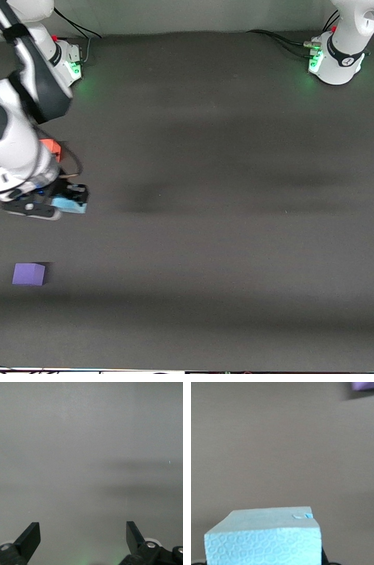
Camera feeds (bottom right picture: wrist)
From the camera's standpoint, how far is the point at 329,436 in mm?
377

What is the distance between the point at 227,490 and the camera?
39.2 cm

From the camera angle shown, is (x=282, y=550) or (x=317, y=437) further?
(x=317, y=437)

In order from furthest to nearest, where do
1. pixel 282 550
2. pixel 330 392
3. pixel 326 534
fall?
pixel 326 534 → pixel 330 392 → pixel 282 550

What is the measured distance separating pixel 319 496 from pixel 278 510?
0.757 feet

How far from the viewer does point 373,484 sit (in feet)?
1.27

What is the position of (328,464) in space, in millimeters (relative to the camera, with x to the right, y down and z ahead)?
(78, -15, 383)

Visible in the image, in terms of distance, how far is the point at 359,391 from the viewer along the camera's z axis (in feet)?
1.21

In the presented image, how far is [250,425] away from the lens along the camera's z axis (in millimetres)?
377

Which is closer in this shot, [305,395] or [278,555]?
[278,555]

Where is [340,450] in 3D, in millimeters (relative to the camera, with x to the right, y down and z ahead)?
(98, -39, 380)

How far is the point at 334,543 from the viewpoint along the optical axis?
400mm

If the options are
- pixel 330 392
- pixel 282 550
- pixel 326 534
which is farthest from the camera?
pixel 326 534

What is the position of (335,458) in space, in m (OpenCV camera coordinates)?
(0.089, -0.025, 0.382)

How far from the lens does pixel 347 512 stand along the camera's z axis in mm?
393

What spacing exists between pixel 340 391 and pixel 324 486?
0.16 m

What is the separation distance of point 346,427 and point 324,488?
0.11 meters

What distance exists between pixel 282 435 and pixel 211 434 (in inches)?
4.75

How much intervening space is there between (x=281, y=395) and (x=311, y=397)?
1.97 inches

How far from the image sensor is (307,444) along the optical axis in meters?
0.38

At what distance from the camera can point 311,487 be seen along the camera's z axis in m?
0.39

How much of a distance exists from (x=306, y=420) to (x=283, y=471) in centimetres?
9.3
